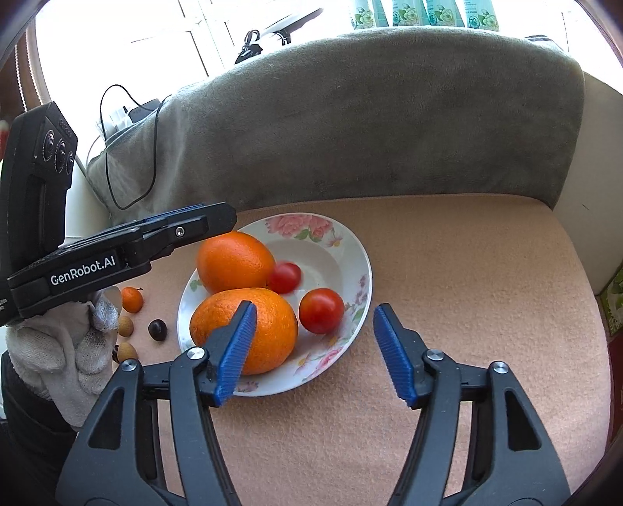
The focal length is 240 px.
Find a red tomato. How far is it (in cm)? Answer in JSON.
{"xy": [321, 310], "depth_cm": 14.6}
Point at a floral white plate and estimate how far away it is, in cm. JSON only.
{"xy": [331, 259], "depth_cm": 20.8}
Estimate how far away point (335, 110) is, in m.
0.19
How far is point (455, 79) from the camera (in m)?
0.14
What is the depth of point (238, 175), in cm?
25.6
